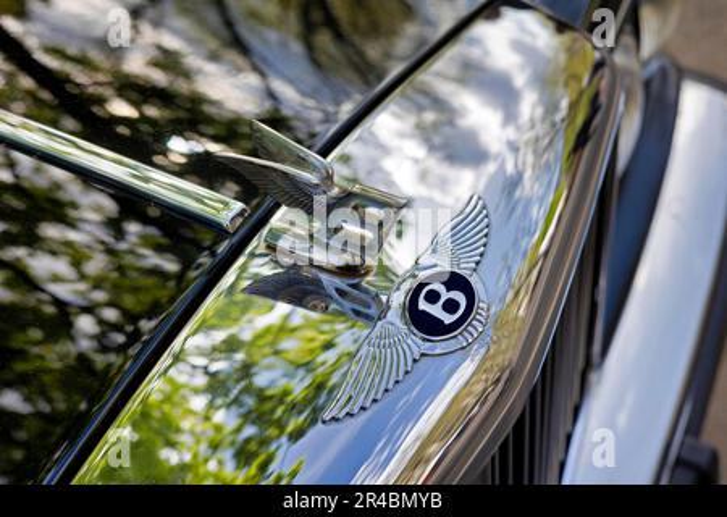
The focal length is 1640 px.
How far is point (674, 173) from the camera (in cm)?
99.4
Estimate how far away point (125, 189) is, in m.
0.686
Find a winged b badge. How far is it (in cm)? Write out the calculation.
Pixel: (422, 312)
Edge pixels: (338, 419), (488, 215)
Size in the image = √((488 − 338)² + (419 − 215)²) = 253 px
True size ≈ 10.5 cm
Depth = focal length × true size ÷ size in the image = 1640 × 10.5 ÷ 253 = 68.1 cm
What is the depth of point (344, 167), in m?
0.730
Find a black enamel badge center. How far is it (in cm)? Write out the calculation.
Pixel: (441, 304)
Edge pixels: (414, 328), (470, 281)
Size in the image = √((470 − 414)² + (328 − 281)²) = 73 px
True size ≈ 3.1 cm
Depth = focal length × true size ÷ size in the image = 1640 × 3.1 ÷ 73 = 69.6 cm
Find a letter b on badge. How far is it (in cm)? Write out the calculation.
Pixel: (441, 301)
Edge pixels: (419, 296), (464, 309)
Size in the image = √((464 − 419)² + (309 − 296)²) = 47 px
True size ≈ 2.0 cm
Depth = focal length × true size ÷ size in the image = 1640 × 2.0 ÷ 47 = 69.8 cm
